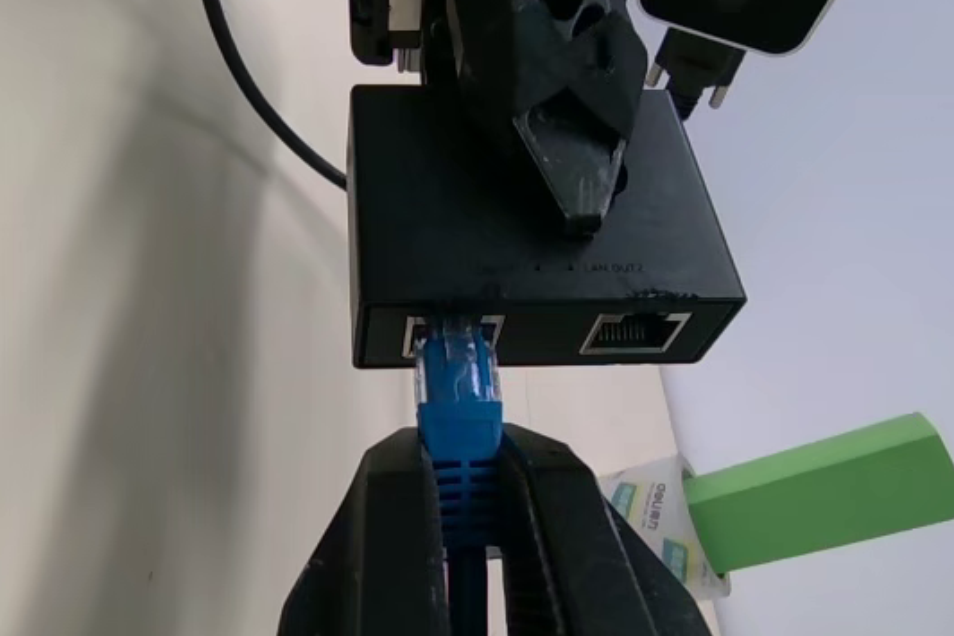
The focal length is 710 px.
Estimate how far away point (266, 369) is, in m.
0.217
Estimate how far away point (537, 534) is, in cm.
7.1
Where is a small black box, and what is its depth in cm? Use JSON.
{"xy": [454, 237], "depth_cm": 10.0}
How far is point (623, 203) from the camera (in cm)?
10.3
